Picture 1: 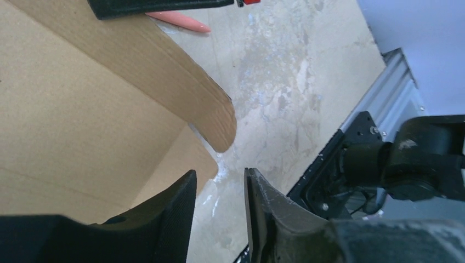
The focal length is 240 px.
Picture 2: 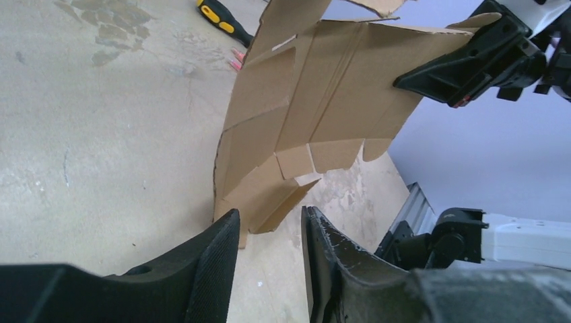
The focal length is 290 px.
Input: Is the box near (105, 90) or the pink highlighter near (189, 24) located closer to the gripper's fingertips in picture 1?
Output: The box
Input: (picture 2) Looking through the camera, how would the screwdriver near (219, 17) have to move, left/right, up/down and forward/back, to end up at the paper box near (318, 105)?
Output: 13.3 centimeters to the right; 15.0 centimeters down; 10.1 centimeters back
